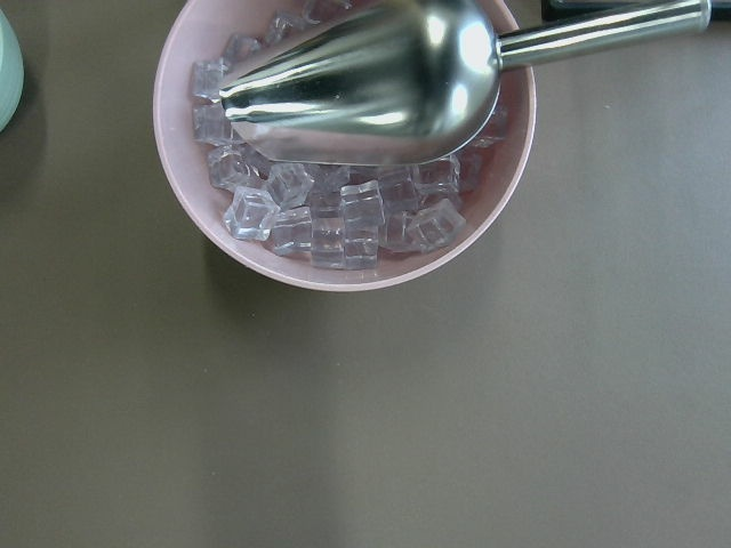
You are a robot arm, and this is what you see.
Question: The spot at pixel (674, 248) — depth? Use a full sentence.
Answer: The camera is separated from the spot at pixel (674, 248) by 36.0 centimeters.

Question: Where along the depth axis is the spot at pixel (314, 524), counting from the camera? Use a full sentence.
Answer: Along the camera's viewing axis, the spot at pixel (314, 524) is 35.0 centimeters out.

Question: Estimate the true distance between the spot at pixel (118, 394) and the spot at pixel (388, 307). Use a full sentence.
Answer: The actual distance between the spot at pixel (118, 394) and the spot at pixel (388, 307) is close to 19.3 centimeters.

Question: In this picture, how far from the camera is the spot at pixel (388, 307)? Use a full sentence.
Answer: From the lens, the spot at pixel (388, 307) is about 36.0 centimeters away.

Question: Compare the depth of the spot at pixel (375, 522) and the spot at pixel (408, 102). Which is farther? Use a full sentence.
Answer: Between the spot at pixel (375, 522) and the spot at pixel (408, 102), the object deeper in the scene is the spot at pixel (375, 522).

